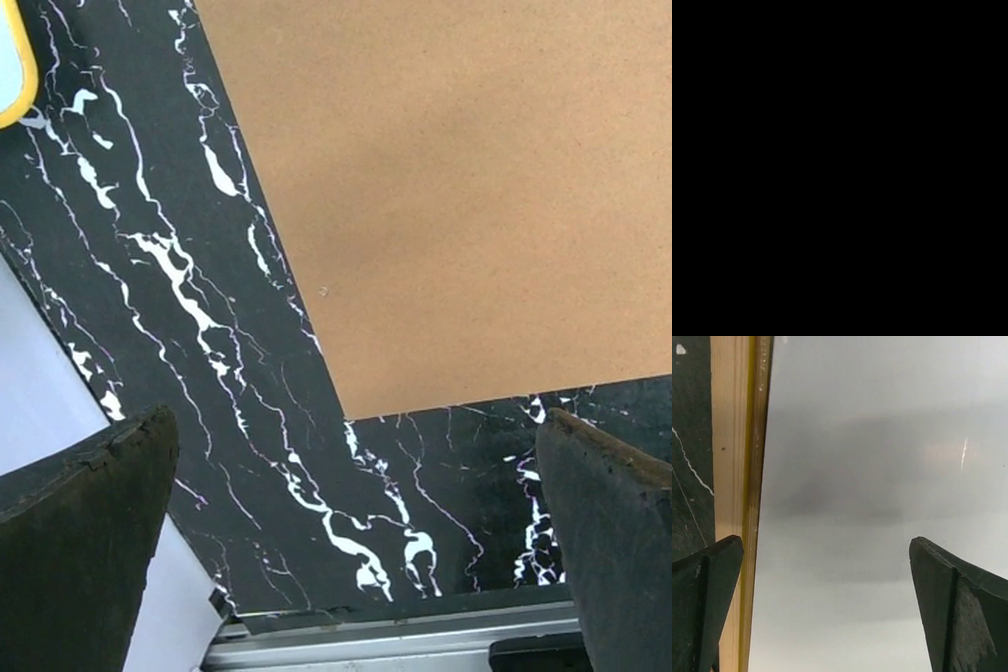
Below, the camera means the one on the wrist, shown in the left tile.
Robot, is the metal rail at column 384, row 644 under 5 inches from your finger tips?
no
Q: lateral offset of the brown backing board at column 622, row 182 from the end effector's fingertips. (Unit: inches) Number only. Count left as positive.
-4.3
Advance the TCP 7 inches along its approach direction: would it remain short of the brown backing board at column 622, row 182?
no
